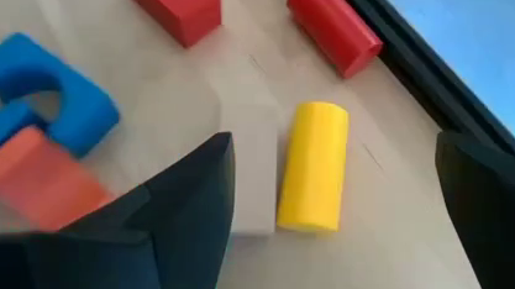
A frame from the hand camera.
**Question:** When the red cylinder at pixel (332,24) is moved to the yellow cylinder at pixel (313,167), is the motion up or down in the image? Format: JSON
**Answer:** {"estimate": "down"}

**Question:** The gripper's maximum opening is 1 centimeter. Is the yellow cylinder at pixel (313,167) too wide to go between the fingers? Format: JSON
**Answer:** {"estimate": true}

